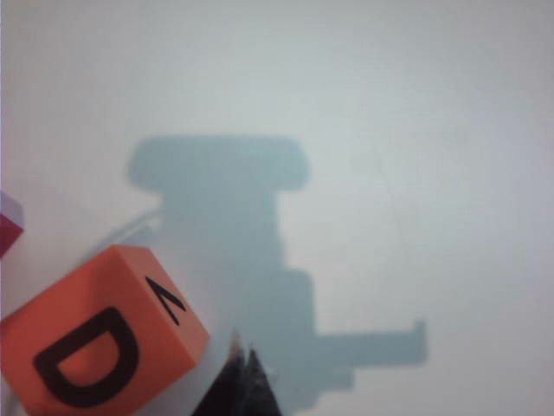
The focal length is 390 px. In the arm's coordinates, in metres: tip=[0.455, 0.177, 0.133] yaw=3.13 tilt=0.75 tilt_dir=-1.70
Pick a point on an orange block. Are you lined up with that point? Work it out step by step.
Orange block: pixel (112, 333)
Going straight down, the gripper lands at: (242, 322)
Offset right in the image ≈ -0.044 m
Offset up in the image ≈ 0.001 m
Image right, in the arm's axes = (cos(yaw), sin(yaw)) = (cos(3.13), sin(3.13)) = (-1.000, 0.012)
Image up, in the arm's axes = (-sin(yaw), cos(yaw)) = (-0.012, -1.000)
Move = offset right · image right + offset up · image up = -0.044 · (-1.000, 0.012) + 0.001 · (-0.012, -1.000) = (0.044, -0.002) m
Target = tip + move = (0.455, 0.177) + (0.044, -0.002) = (0.499, 0.175) m
Length of the move = √(0.044² + (-0.002)²) = 0.044 m
Lined up (within 0.02 m)? 0.044 ≥ 0.02, so no
